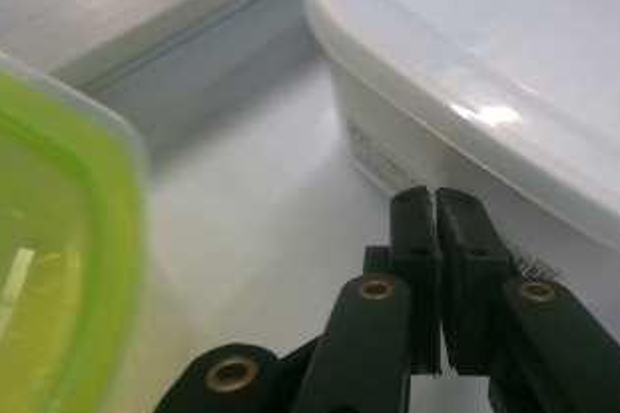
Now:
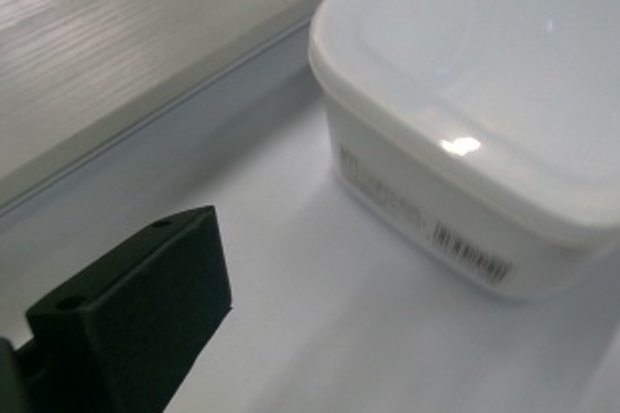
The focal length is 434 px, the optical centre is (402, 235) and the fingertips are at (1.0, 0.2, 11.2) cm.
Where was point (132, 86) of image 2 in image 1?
[113, 25]
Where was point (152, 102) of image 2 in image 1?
[136, 46]
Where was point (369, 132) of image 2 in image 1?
[376, 104]
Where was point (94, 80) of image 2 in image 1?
[73, 13]
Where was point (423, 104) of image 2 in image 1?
[449, 64]
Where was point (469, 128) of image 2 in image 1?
[504, 94]
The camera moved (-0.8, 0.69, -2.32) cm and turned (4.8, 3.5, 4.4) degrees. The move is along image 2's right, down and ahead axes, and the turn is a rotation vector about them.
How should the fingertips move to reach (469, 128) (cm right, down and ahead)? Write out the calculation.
Same point in image 1: (504, 94)
Lens distortion: small
Corrected for the turn = (504, 94) rotated by (-4.8, -3.5, -4.4) degrees = (465, 128)
Shift in x = 465 − 469 = -4 px, too small to triangulate
Depth ≈ 11.0 cm
Right of the camera = (x − centre x) × depth ÷ focal length = (469 − 402) × 11.0 ÷ 434 = 1.7 cm
Down from the camera = (y − centre y) × depth ÷ focal length = (128 − 235) × 11.0 ÷ 434 = -2.7 cm
From the fingertips = (right, down, depth) − fingertips = (1.7, -2.7, 11.0) − (1.0, 0.2, 11.2) = (0.7, -2.9, -0.2) cm
Is that point where the fingertips would close? no
